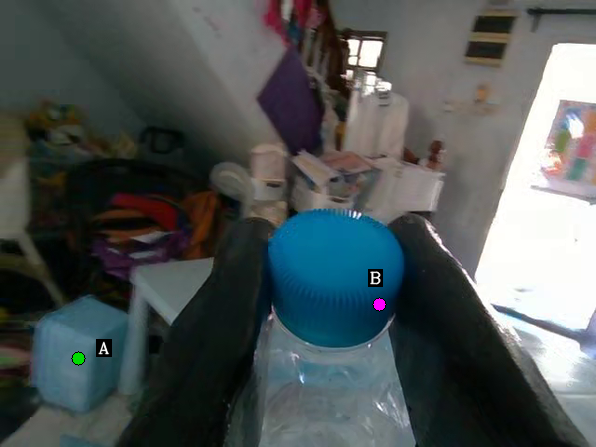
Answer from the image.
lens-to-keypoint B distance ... 0.073 meters
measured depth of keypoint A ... 1.012 meters
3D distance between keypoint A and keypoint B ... 1.175 meters
